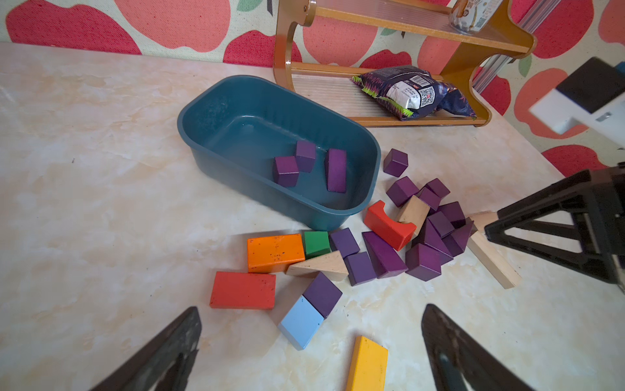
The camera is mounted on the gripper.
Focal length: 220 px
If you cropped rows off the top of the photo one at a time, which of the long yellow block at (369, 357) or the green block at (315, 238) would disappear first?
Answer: The green block
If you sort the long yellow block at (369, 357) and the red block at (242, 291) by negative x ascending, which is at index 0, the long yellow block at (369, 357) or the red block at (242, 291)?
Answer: The long yellow block
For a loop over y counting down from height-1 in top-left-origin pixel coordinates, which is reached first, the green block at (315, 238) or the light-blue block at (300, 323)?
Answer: The light-blue block
